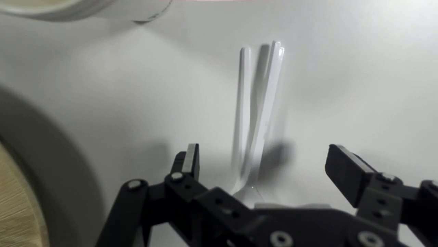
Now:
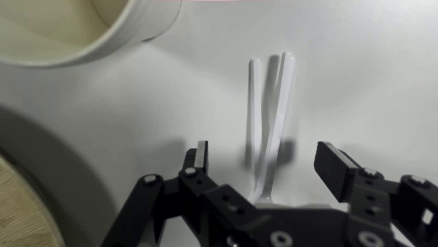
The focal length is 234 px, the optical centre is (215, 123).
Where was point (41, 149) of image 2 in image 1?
[30, 128]
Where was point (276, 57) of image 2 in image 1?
[267, 46]
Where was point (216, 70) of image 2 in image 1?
[208, 57]
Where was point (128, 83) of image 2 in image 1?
[121, 66]
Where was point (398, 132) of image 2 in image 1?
[384, 128]
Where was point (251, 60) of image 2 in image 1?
[242, 48]
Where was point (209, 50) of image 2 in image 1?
[202, 37]
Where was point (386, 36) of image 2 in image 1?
[373, 32]
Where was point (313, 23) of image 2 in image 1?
[303, 15]
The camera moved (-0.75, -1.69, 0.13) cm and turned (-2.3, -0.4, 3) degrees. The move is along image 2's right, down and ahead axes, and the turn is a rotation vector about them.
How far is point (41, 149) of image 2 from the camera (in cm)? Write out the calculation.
In image 1: (30, 128)
Lens distortion: small
Without the rotation = (30, 128) rotated by (2.3, 0.4, -3) degrees = (33, 128)
Disparity in y = 128 - 149 = -21 px
Pixels from centre = 128 - 123 = 5 px
Depth = (focal length * move down - pixels from centre * move ahead) / disparity = (234 * (-1.69) - 5 * 0.13) / (-21) = (-395.46 - 0.65) / (-21) = -396.11 / (-21) = 18.9 cm
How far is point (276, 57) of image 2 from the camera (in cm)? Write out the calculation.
In image 1: (267, 46)
Lens distortion: small
Without the rotation = (267, 46) rotated by (2.3, 0.4, -3) degrees = (265, 33)
Disparity in y = 33 - 57 = -24 px
Pixels from centre = 33 - 123 = -90 px
Depth = (focal length * move down - pixels from centre * move ahead) / disparity = (234 * (-1.69) - (-90) * 0.13) / (-24) = (-395.46 - (-11.7)) / (-24) = -383.76 / (-24) = 16.0 cm
